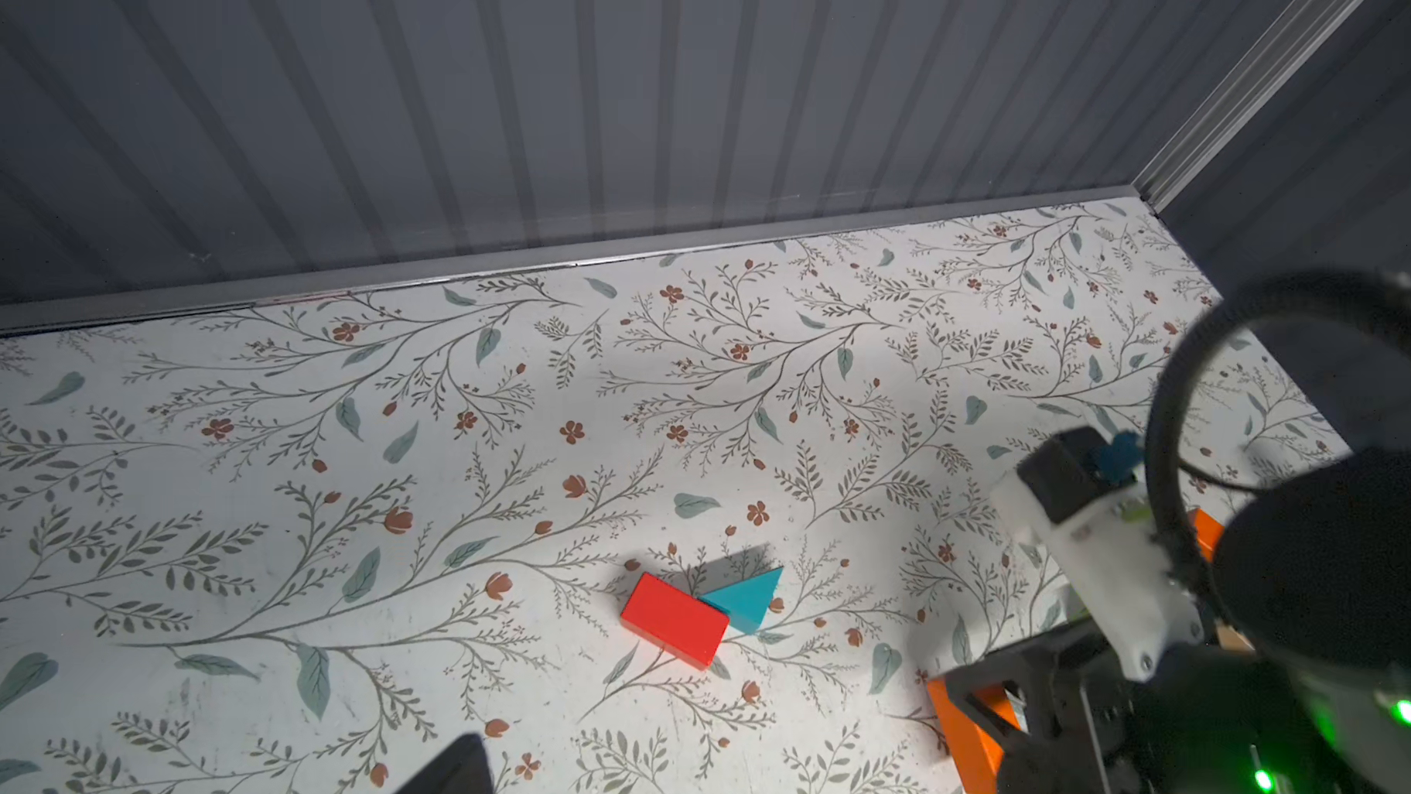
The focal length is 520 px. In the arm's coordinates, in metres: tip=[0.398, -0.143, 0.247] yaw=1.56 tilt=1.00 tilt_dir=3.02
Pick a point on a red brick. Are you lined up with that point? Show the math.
Red brick: pixel (674, 620)
Going straight down, the gripper lands at: (668, 772)
Error right in the picture ~ -0.004 m
Error up in the picture ~ 0.072 m
Picture right, in the arm's axes = (cos(yaw), sin(yaw)) = (cos(1.56), sin(1.56)) = (0.011, 1.000)
Picture up, in the arm's axes = (-sin(yaw), cos(yaw)) = (-1.000, 0.011)
Move = error right * picture right + error up * picture up = -0.004 * (0.011, 1.000) + 0.072 * (-1.000, 0.011) = (-0.072, -0.003) m
Target = tip + move = (0.398, -0.143) + (-0.072, -0.003) = (0.326, -0.146) m
Length of the move = sqrt((-0.072)**2 + (-0.003)**2) = 0.072 m
Lined up (within 0.02 m)? 0.072 >= 0.02, so no
